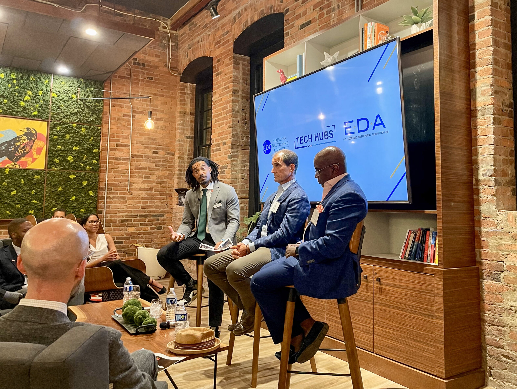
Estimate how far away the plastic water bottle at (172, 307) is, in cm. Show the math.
Edge pixels: (172, 287), (170, 323)
Actual size ≈ 22.0 cm
Size in the image = √((172 - 170)² + (323 - 287)²) = 36 px
Focal length ≈ 410 px
Distance from the camera = focal length · actual size / size in the image = 410 · 22.0 / 36 = 250.6 cm
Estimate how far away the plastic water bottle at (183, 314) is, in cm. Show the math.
Edge pixels: (180, 301), (181, 329)
Actual size ≈ 16.4 cm
Size in the image = √((181 - 180)² + (329 - 301)²) = 28 px
Distance from the camera = focal length · actual size / size in the image = 410 · 16.4 / 28 = 240.1 cm
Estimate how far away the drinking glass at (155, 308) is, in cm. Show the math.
Edge pixels: (158, 298), (154, 318)
Actual size ≈ 13.2 cm
Size in the image = √((158 - 154)² + (318 - 298)²) = 20 px
Distance from the camera = focal length · actual size / size in the image = 410 · 13.2 / 20 = 270.6 cm
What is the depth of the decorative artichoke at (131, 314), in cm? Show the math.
Edge pixels: (134, 305), (126, 322)
Actual size ≈ 10.8 cm
Size in the image = √((134 - 126)² + (322 - 305)²) = 19 px
Distance from the camera = focal length · actual size / size in the image = 410 · 10.8 / 19 = 233.1 cm
